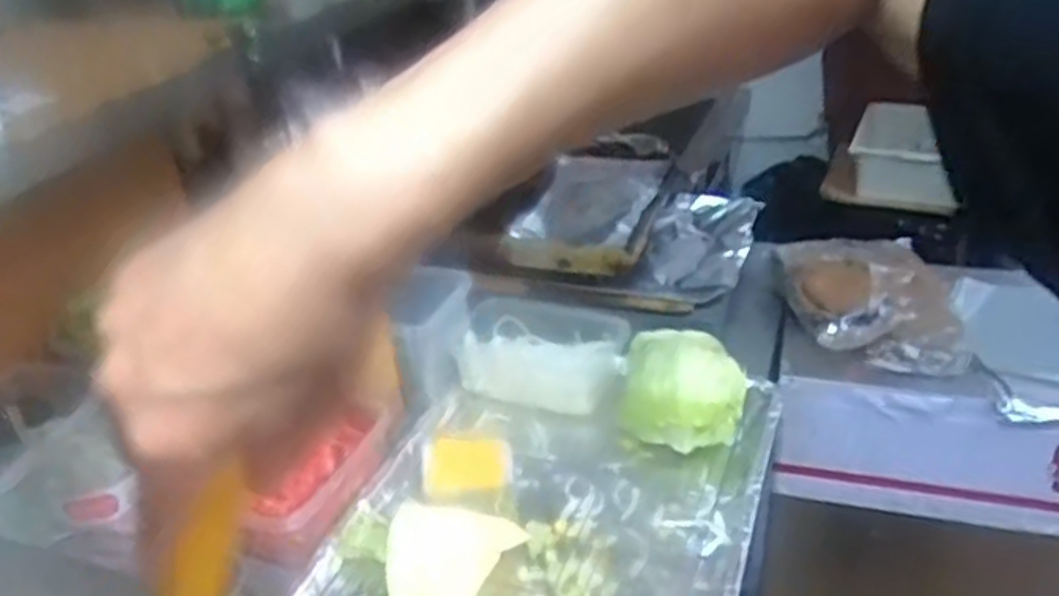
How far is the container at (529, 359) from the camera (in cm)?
112.3
